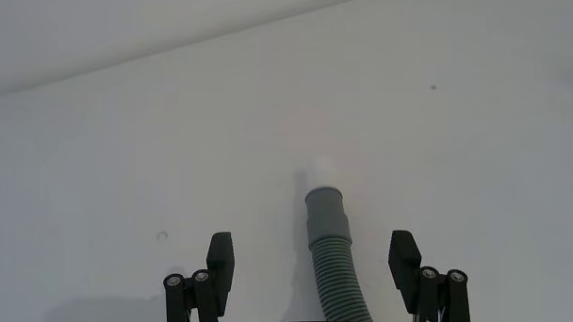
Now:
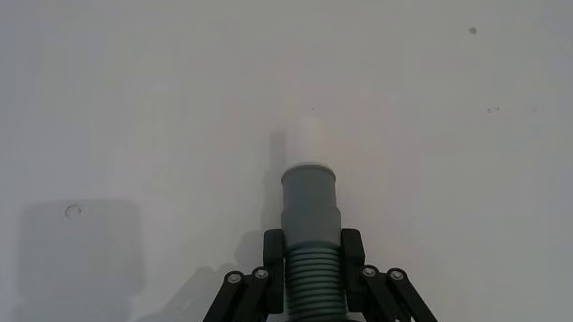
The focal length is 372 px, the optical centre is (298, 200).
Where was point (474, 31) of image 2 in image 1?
[436, 88]
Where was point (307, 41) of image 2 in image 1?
[313, 108]
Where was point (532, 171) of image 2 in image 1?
[489, 182]
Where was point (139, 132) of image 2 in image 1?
[202, 180]
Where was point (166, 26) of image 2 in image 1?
[212, 108]
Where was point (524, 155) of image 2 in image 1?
[481, 172]
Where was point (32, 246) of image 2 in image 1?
[137, 261]
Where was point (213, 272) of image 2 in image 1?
[262, 269]
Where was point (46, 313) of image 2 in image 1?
[151, 303]
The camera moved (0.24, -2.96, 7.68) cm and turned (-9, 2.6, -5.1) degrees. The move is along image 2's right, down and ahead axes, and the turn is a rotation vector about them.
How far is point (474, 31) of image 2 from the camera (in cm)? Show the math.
Match in image 1: (436, 88)
Lens distortion: small
Corrected for the turn = (436, 88) rotated by (9, -2.6, 5.1) degrees = (437, 36)
Disparity in x = 437 - 474 = -37 px
Pixels from centre = 437 - 298 = 139 px
Depth = (focal length · move right - pixels from centre · move ahead) / disparity = (372 · 0.24 - 139 · 7.68) / (-37) = (89.28 - 1067.52) / (-37) = -978.24 / (-37) = 26.4 cm
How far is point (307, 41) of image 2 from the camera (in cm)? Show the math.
Match in image 1: (313, 108)
Lens distortion: small
Corrected for the turn = (313, 108) rotated by (9, -2.6, 5.1) degrees = (308, 44)
Disparity in y = 44 - 41 = 3 px, too small to triangulate
Estimated depth ≈ 23.9 cm
